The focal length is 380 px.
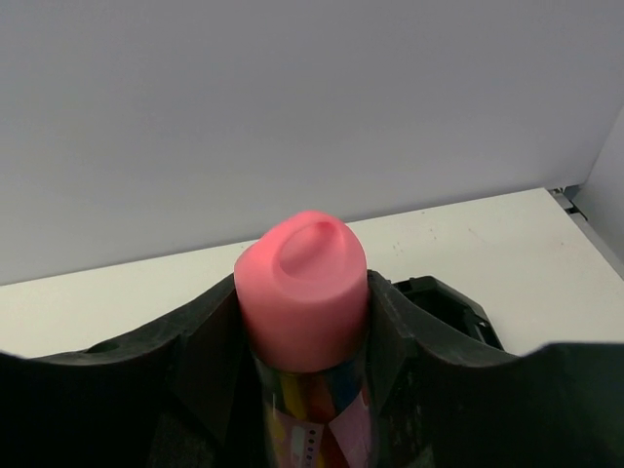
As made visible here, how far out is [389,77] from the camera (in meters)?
0.28

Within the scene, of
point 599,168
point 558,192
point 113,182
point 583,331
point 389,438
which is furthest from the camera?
point 558,192

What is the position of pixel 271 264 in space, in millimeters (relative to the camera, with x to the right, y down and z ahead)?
(-15, 10, 114)

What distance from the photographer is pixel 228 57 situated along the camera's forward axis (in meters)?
0.25

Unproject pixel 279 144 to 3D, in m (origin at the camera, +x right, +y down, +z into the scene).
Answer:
(-0.033, -0.068, 0.303)

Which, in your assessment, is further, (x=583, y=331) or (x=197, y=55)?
(x=583, y=331)

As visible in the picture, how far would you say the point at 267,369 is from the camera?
0.407 feet

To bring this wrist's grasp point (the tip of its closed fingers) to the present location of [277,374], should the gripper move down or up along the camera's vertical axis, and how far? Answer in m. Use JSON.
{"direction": "down", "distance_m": 0.027}

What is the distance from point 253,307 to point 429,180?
273 mm

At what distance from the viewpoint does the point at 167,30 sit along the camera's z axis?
23.5cm

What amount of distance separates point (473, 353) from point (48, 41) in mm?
288

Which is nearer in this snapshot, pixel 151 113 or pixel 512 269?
pixel 151 113

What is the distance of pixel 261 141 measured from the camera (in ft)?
0.98

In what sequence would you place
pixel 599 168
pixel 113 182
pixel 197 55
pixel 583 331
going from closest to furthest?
1. pixel 197 55
2. pixel 583 331
3. pixel 113 182
4. pixel 599 168

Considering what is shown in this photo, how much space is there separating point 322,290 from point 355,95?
0.21 meters

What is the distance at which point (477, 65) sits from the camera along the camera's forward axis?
276mm

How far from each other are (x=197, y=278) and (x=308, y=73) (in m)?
0.20

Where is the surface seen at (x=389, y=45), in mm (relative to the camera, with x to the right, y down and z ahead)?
(47, -126, 258)

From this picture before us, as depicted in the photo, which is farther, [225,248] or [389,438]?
[225,248]

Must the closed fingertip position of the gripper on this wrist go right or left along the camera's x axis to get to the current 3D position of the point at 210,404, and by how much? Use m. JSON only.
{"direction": "left", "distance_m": 0.025}

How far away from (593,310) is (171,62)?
34.6 cm

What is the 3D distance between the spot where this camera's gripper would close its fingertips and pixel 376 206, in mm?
228

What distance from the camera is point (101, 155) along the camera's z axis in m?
0.29

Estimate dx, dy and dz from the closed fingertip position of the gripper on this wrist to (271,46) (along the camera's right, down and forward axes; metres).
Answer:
(-0.026, -0.140, 0.100)

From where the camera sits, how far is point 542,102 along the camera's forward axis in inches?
12.01

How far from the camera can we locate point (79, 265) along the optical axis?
0.37 meters

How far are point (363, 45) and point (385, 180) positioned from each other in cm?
12.2
